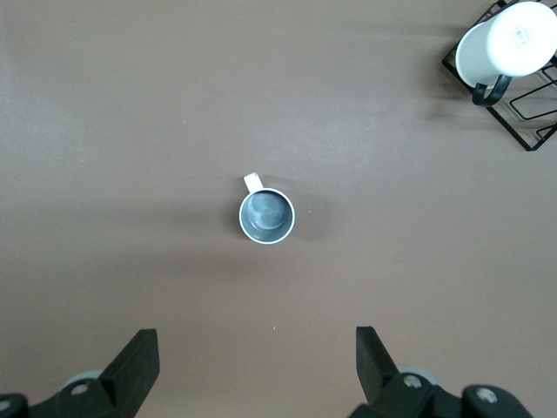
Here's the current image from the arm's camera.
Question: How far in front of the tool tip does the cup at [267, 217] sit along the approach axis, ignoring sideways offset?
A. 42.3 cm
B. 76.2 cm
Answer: A

